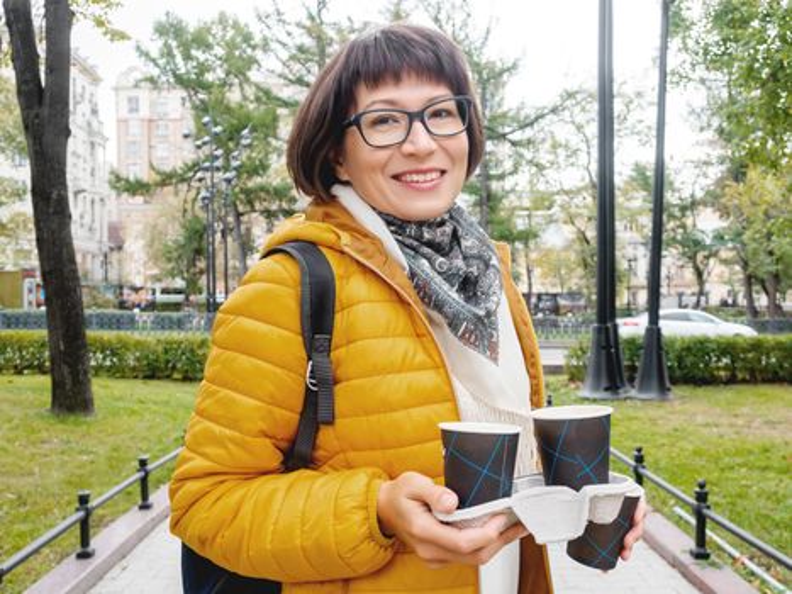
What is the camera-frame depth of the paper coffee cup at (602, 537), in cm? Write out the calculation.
Edges: (626, 496), (594, 568)
True span across the view ≈ 13.6 cm
Span in the image = √((626 - 594)² + (568 - 496)²) = 79 px
Focal length ≈ 830 px
Depth = focal length · true span / span in the image = 830 · 13.6 / 79 = 142.9 cm
